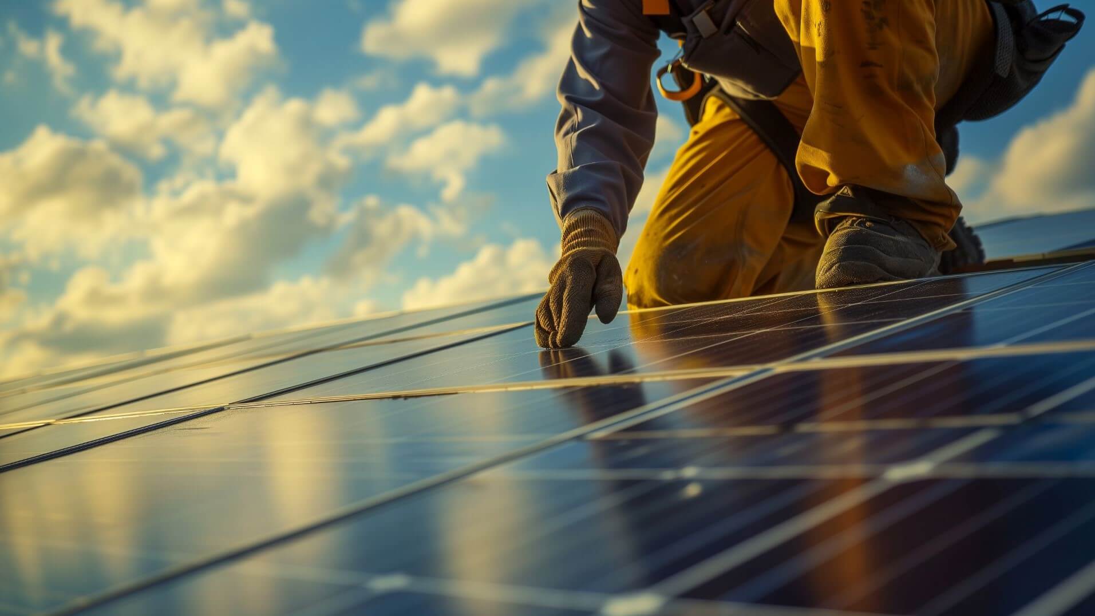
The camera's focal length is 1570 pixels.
Operator: How much distance lies between the work glove at 580,281 and the surface at 922,166, point to point, in feet? No need to be exact. Number only.
Robot: 2
Operator: depth of the work glove at 580,281
I need it in feet. No need to be exact. Number only.
Robot: 7
Operator: Along the optical axis, what's the offset from the work boot at 868,241 to the surface at 781,139, in feet? No need to be exact. Number only.
Robot: 2
Operator: Looking at this photo, what's the depth of the surface at 862,13, in feet? No need to be exact. Number only.
Robot: 8
Operator: the depth at the surface at 905,178, in feet? No need to be exact. Number only.
Robot: 8
Operator: What's the camera depth reading for the surface at 922,166, in feet? No need to be exact. Number only.
Robot: 8
Operator: How far is the surface at 781,139 located from the surface at 862,13, in feet? No need to be exact. Number only.
Robot: 2
